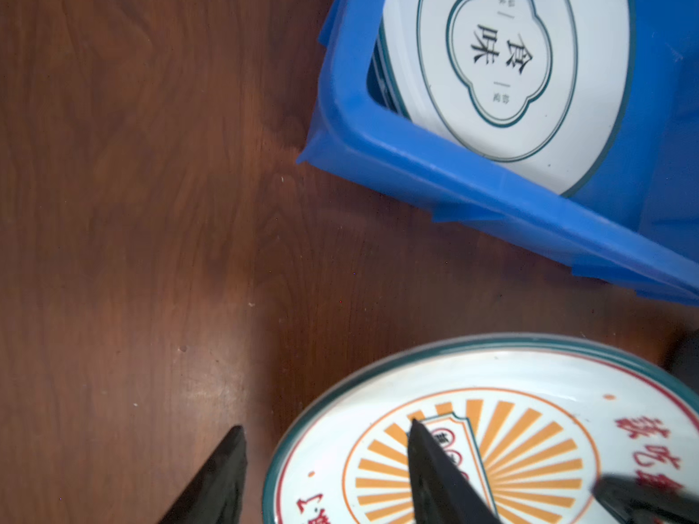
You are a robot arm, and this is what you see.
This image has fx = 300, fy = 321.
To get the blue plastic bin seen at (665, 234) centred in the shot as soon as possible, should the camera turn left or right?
right
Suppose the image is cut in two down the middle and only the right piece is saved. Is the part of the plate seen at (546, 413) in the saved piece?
yes
